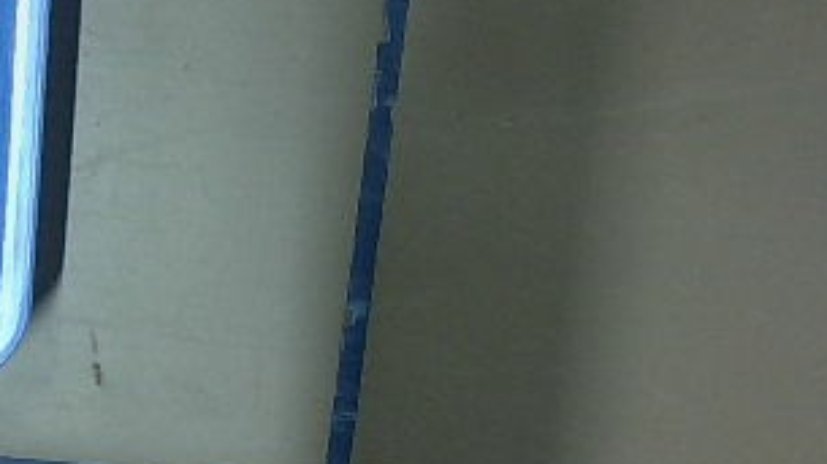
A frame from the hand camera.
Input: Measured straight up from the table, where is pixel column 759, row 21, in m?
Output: 0.000m.
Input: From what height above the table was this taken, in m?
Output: 0.488m.
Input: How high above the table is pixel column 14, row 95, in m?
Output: 0.024m.
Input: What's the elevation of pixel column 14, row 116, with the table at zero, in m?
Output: 0.025m.
